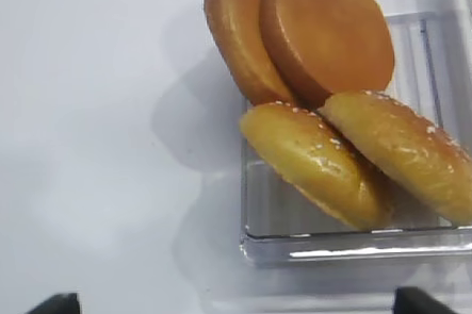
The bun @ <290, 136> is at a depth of 23.9 cm.
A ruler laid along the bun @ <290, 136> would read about 8.5 cm.
